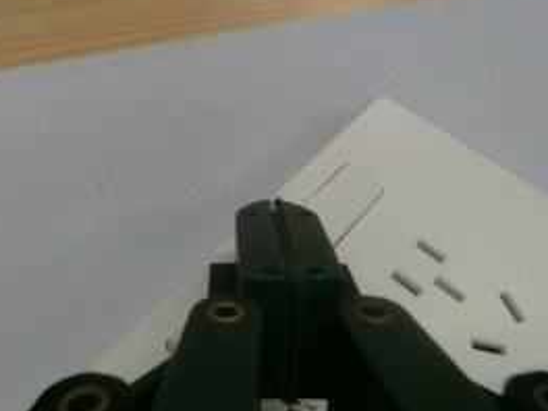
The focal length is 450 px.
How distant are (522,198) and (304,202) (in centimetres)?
6.5

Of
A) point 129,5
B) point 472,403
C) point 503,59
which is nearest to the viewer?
point 472,403

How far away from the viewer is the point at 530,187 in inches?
5.61

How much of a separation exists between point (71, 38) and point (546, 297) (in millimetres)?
225

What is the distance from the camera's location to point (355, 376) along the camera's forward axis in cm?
6.7

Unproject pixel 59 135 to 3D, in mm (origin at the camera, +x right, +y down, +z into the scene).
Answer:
(-79, -26, 158)

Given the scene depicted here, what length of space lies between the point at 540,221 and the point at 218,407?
0.119 metres

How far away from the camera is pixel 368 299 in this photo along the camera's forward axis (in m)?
0.077

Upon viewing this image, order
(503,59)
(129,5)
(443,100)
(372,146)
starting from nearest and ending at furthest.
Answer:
(372,146) < (443,100) < (503,59) < (129,5)

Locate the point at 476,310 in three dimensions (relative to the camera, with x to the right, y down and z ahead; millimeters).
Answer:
(50, 26, 118)

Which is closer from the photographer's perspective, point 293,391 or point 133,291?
point 293,391

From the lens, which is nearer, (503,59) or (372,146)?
(372,146)

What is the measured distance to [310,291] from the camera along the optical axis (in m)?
0.078

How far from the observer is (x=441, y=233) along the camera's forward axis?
12.9cm

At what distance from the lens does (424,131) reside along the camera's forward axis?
5.89 inches

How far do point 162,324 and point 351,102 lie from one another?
12.8cm

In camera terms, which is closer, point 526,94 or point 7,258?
point 7,258

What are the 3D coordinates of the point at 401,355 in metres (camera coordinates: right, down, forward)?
(0.017, 0.021, 0.064)

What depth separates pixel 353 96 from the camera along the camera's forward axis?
7.49 inches

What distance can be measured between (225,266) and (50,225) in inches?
3.08

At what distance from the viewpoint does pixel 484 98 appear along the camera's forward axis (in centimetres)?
20.1

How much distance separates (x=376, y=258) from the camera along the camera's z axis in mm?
121

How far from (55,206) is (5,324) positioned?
4.1 cm
